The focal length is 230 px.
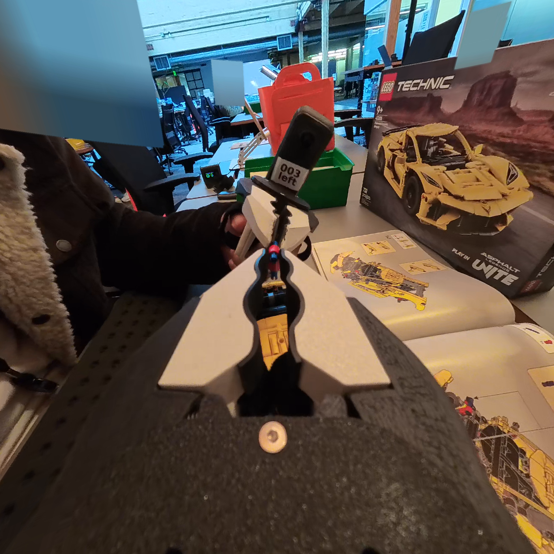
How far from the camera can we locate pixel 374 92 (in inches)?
133.41

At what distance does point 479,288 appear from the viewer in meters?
0.30

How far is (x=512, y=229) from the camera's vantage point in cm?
29.2

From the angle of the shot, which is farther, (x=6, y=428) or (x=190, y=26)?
(x=190, y=26)

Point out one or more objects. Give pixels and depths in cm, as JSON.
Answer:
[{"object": "green bin", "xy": [326, 179], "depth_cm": 55.8}, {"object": "orange bag", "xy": [297, 99], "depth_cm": 92.4}, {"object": "open instruction book", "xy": [389, 275], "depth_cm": 36.9}]

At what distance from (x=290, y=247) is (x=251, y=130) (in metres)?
3.19

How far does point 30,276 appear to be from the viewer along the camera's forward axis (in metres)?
0.21

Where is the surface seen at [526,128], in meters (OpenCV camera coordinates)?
(0.278, -0.165, 0.259)

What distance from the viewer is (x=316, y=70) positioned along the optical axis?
35.28 inches

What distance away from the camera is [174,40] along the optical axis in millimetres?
4903

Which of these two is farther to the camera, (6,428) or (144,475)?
(6,428)

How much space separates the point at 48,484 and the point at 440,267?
0.52 metres

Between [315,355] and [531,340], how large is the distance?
0.29m

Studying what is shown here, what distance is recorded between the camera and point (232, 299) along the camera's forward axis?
9.4cm

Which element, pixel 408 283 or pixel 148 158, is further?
pixel 148 158

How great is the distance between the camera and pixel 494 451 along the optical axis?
0.19 metres

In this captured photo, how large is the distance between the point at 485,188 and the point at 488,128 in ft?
0.24

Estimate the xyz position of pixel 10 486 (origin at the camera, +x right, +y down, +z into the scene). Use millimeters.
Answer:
(-224, 176, 195)
